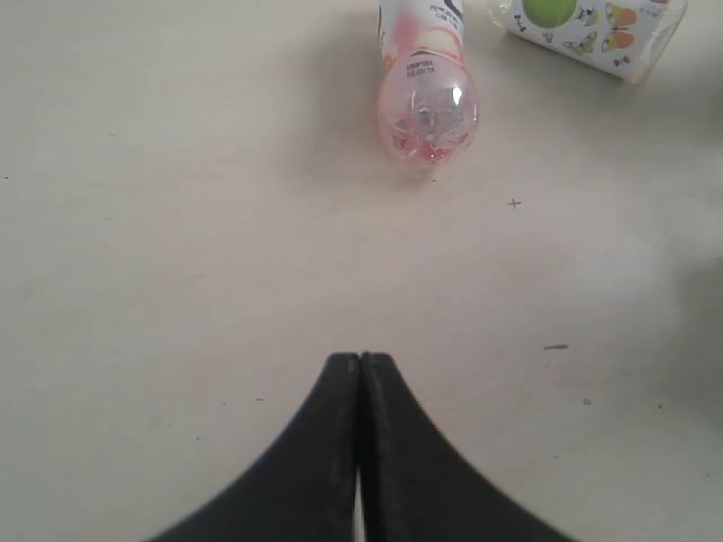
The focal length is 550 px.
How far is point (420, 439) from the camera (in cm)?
8.3
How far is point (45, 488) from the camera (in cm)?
24.9
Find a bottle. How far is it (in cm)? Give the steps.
Pixel: (427, 96)
Opposite edges: (382, 85), (473, 85)
Size in pixels = 473 − 382 = 91 px
Real size ≈ 5.8 cm
Distance = focal length × real size / size in pixels = 550 × 5.8 / 91 = 35.1 cm
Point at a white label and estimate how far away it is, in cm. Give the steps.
Pixel: (427, 25)
Opposite edges: (379, 33), (462, 33)
Size in pixels = 462 − 379 = 83 px
Real size ≈ 6.0 cm
Distance = focal length × real size / size in pixels = 550 × 6.0 / 83 = 39.8 cm
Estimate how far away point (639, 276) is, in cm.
34.4
